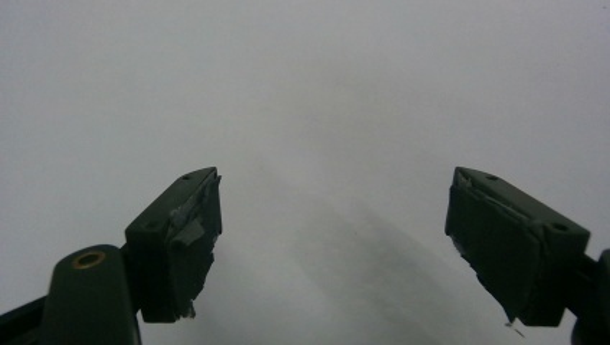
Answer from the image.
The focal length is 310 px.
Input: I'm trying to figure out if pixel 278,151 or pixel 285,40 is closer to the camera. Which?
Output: pixel 278,151
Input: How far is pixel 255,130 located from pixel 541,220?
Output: ~12.5 cm
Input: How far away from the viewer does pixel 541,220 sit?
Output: ~6.3 cm
